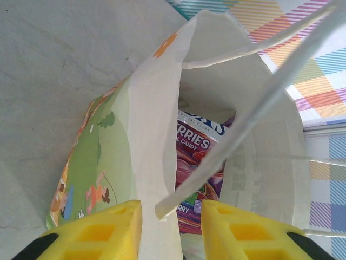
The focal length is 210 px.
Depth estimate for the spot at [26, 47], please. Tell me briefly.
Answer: Estimated at 29.3 cm.
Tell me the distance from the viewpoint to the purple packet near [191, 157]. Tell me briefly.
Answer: 23.7 cm from the camera.
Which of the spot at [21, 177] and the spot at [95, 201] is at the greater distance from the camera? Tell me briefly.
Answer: It's the spot at [21, 177].
